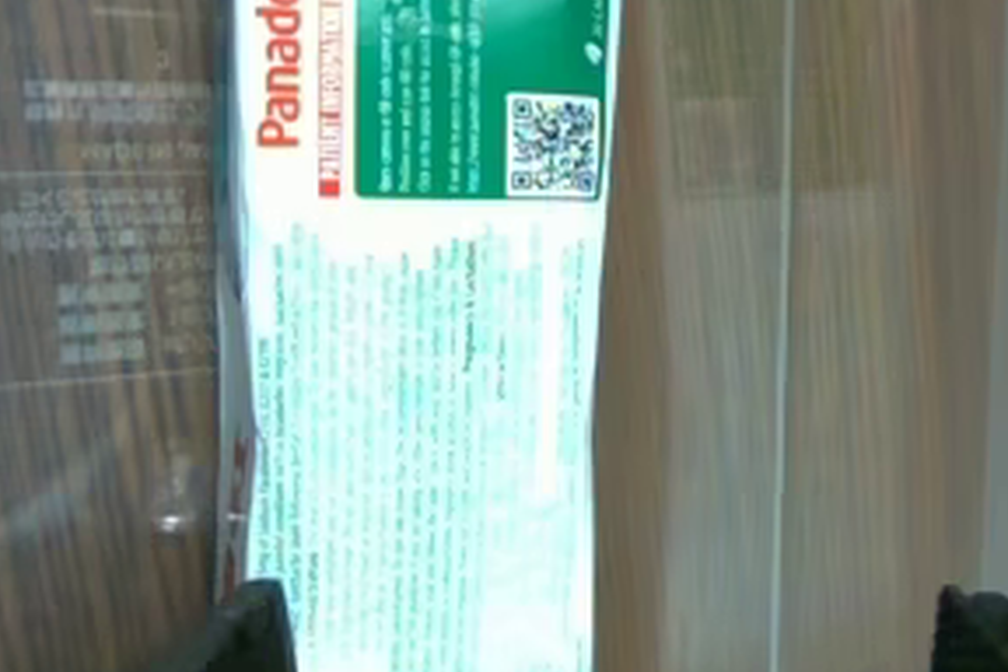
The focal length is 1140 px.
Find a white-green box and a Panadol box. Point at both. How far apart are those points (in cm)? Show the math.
White-green box: at (425, 404), depth ~ 14.7 cm
Panadol box: at (425, 299), depth ~ 14.6 cm
Difference in the image plane ~ 1.4 cm
Depth difference = 14.7 - 14.6 = 0.1 cm
Straight-line distance = sqrt(difference in the image plane**2 + depth difference**2) = sqrt(1.4**2 + 0.1**2) = 1.4 cm
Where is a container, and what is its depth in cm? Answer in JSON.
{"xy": [939, 124], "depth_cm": 22.9}
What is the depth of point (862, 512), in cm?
22.9
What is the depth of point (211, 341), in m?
0.165
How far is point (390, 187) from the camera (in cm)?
14.3
